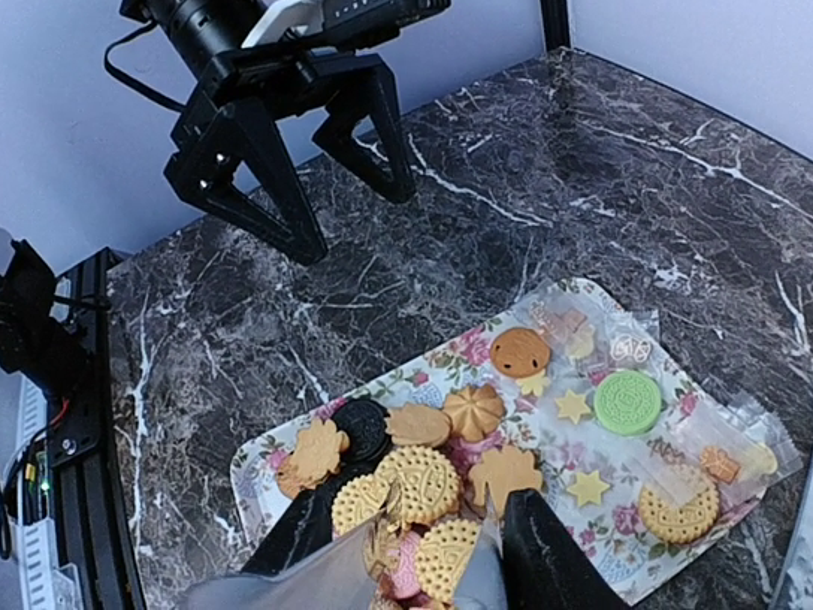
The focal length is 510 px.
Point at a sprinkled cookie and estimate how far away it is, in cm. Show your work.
Pixel: (517, 352)
Edges: (501, 373), (539, 334)
Apparent size = √((539 - 501)² + (373 - 334)²) = 54 px
Real size ≈ 3.8 cm
Depth = focal length × real size / apparent size = 510 × 3.8 / 54 = 35.9 cm
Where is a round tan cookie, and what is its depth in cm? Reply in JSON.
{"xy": [674, 524], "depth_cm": 23.1}
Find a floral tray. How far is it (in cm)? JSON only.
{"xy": [634, 561], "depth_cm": 23.2}
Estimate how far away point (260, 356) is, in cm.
40.6
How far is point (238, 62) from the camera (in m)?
0.214
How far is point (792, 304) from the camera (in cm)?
31.9
